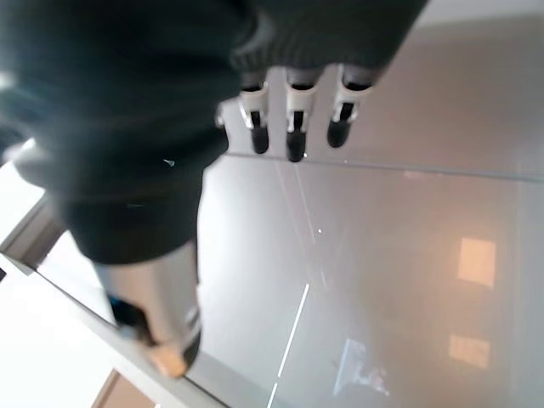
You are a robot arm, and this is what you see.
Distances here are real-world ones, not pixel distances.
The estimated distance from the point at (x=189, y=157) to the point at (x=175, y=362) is 0.080 metres.
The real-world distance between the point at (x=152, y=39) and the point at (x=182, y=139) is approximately 0.020 metres.
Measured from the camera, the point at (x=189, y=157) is 0.064 metres away.
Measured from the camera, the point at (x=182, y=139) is 0.062 metres away.
